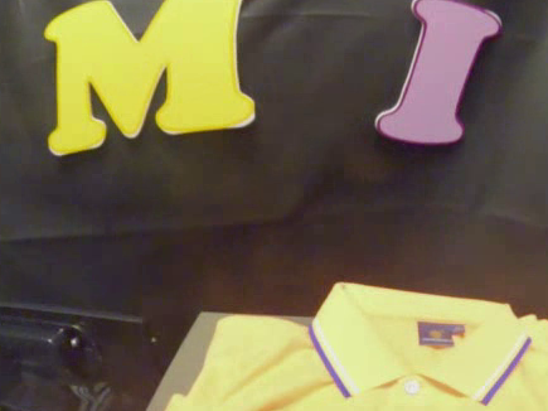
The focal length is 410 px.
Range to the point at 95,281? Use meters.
About 0.723 meters.
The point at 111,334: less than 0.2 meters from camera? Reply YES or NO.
NO.
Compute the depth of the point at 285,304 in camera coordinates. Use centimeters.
About 68.7 centimeters.
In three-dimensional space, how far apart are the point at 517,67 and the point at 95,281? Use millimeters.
About 829 millimeters.
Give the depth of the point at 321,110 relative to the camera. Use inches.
About 23.2 inches.
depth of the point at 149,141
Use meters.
About 0.631 meters.
